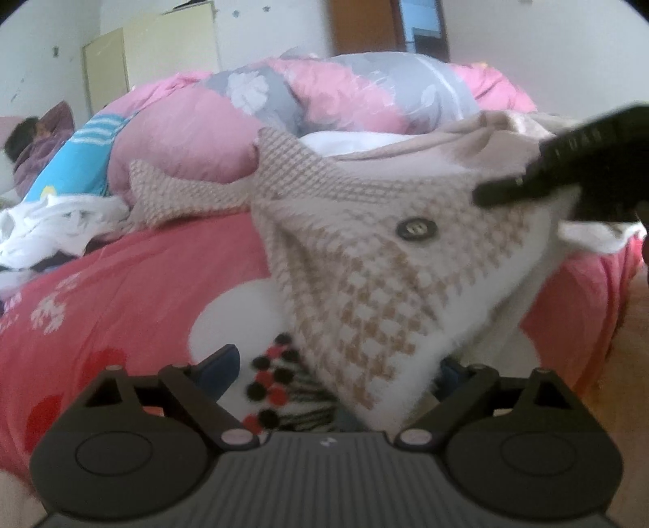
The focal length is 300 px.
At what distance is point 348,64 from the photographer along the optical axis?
611mm

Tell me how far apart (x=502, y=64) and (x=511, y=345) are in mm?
2051

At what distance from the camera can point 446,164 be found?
1.619 feet

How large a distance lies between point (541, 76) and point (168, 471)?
199.7 centimetres

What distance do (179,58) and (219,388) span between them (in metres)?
2.508

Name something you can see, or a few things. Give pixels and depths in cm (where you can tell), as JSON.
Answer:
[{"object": "dark button", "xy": [415, 227]}, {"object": "brown door", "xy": [365, 24], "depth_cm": 198.0}, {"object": "person", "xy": [37, 138]}, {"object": "beige houndstooth coat", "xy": [365, 292]}, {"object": "wardrobe", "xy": [153, 61], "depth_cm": 155.6}, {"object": "red bedspread", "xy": [142, 284], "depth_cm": 26.2}]

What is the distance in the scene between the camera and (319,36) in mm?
2077

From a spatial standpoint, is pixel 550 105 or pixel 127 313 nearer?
pixel 127 313

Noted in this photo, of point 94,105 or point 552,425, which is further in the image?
point 94,105

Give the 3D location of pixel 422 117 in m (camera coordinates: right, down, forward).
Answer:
(0.231, -0.394, 0.635)

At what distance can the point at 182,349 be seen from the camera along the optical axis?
0.182 m

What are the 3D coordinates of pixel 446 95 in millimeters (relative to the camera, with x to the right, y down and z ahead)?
(298, -461, 616)

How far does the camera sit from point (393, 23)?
2.034 meters

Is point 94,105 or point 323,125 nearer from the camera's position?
point 323,125

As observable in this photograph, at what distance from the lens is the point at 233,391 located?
152 mm

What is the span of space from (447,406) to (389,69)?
75.5 centimetres

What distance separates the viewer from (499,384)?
0.086m

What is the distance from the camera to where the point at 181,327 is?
0.201m
